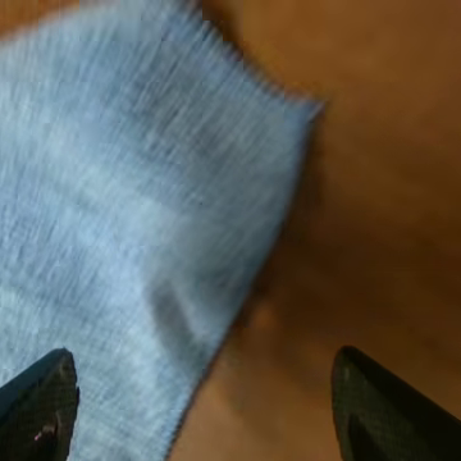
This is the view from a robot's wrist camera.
Should the end effector go left or right so it's aligned with the cloth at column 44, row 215?
Answer: left
Compute the distance along the gripper's forward axis from the finger tips to the cloth. Give it in millimeters. Leave out the unit.
Answer: 52
wrist camera: gripper needs up or down to point at the cloth?
Answer: up
